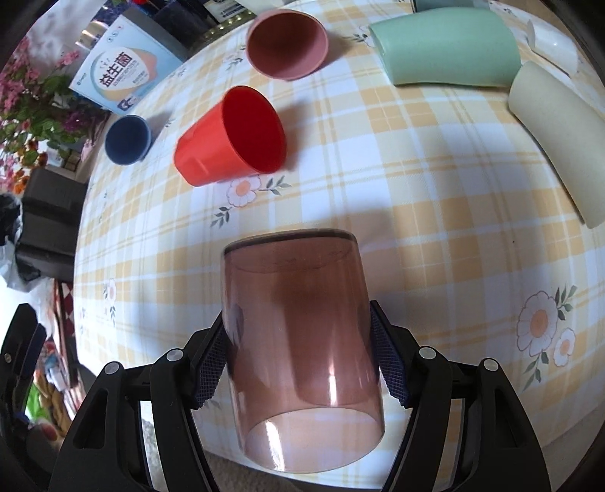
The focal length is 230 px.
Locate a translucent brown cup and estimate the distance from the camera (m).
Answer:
(302, 340), 0.077 m

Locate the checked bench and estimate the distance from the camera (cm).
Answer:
[416, 181], 12.1 cm

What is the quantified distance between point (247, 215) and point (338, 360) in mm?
117

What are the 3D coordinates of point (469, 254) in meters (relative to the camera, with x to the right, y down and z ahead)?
(0.093, 0.002, 0.102)

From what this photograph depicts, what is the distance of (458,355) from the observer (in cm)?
9.5

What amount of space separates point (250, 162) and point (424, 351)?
0.430 feet

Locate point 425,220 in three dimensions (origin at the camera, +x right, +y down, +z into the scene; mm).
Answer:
(70, -17, 115)

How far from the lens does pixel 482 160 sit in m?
0.104

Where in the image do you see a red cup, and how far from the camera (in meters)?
[230, 137], 0.115 meters

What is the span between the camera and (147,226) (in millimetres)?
213

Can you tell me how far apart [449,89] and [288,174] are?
14.6cm

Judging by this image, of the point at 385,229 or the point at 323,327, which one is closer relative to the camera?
the point at 323,327

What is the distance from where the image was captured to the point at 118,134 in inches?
8.63

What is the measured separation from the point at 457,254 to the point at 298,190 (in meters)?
0.105

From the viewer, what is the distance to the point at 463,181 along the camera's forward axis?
0.358 feet

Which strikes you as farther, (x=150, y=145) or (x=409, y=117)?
(x=150, y=145)

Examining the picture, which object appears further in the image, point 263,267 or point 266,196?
point 266,196

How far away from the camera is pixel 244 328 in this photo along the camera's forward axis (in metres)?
0.082

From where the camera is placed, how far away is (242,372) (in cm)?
7.8

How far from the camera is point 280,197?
0.502 ft
